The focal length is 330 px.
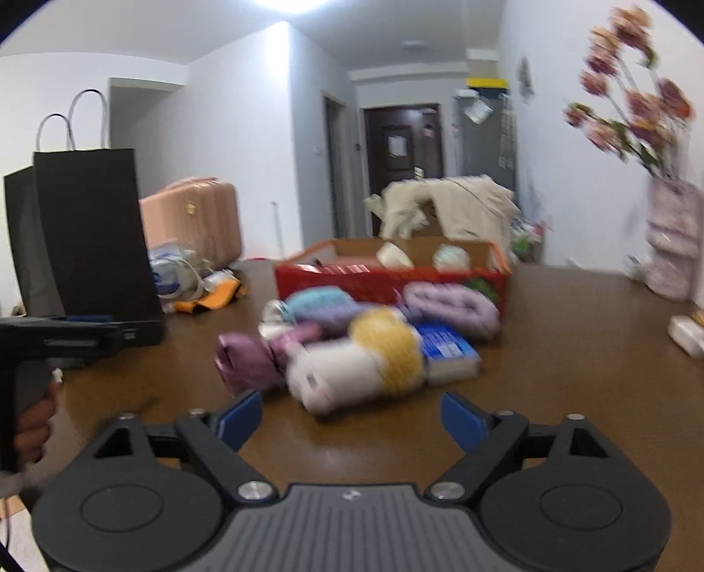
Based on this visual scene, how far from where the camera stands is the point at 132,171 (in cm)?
45.4

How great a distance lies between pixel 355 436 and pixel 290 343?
0.10 m

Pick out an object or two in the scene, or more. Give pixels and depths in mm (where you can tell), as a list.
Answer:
- lilac fuzzy band [453, 306]
- black paper bag [92, 237]: 370 mm
- mauve satin scrunchie [246, 361]: 271 mm
- blue packet [449, 352]: 289 mm
- red cardboard box [387, 281]: 412 mm

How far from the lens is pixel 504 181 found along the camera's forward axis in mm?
2578

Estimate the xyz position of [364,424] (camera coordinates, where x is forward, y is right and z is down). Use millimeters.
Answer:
(248, 7, 84)

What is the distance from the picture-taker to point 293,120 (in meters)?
2.54

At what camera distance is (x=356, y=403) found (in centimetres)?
27.4

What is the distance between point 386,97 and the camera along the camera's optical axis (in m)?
3.93

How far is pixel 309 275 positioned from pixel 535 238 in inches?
71.79

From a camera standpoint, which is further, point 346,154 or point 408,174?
point 408,174

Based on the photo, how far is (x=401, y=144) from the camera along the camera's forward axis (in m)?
4.22

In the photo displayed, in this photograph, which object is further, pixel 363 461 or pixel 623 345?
pixel 623 345

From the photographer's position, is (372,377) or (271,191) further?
(271,191)

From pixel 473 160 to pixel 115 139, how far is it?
14.693 feet

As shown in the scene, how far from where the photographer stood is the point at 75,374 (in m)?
0.33

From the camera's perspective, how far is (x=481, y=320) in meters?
0.33

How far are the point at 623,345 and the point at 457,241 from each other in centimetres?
35.0

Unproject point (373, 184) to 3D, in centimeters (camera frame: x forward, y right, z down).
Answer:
(458.0, 27.9, -197.8)
